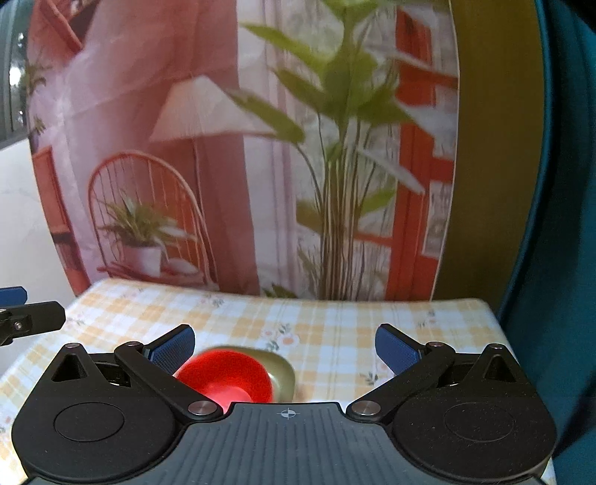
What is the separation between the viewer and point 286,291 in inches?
25.12

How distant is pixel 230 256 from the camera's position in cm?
63.1

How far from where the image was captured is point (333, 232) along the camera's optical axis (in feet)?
1.770

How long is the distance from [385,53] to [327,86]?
0.121 m

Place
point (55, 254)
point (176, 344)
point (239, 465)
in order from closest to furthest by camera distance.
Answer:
point (239, 465)
point (176, 344)
point (55, 254)

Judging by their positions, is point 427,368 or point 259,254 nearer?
point 427,368

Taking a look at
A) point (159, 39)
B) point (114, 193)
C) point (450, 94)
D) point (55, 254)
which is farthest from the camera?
point (55, 254)

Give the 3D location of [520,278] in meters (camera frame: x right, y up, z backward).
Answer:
(0.556, -0.041, -0.494)

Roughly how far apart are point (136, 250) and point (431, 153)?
29.03 inches

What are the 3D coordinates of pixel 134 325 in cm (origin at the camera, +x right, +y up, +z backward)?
(-30.7, -12.9, -49.1)

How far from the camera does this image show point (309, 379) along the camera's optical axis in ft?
1.233

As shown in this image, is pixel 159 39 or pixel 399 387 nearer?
pixel 399 387

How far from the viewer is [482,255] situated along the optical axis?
501mm

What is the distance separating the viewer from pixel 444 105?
37.0cm

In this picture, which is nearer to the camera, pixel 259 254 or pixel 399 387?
pixel 399 387

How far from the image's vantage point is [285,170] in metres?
0.503

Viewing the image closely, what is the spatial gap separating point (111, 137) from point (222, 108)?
1.055 ft

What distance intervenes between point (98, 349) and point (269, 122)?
53.2 centimetres

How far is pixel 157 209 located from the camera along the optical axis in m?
0.608

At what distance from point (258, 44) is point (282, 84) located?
0.096m

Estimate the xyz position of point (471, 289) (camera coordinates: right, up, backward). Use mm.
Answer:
(421, -66, -540)

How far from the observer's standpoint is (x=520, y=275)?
495 millimetres

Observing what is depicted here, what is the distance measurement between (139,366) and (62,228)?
101.8 centimetres
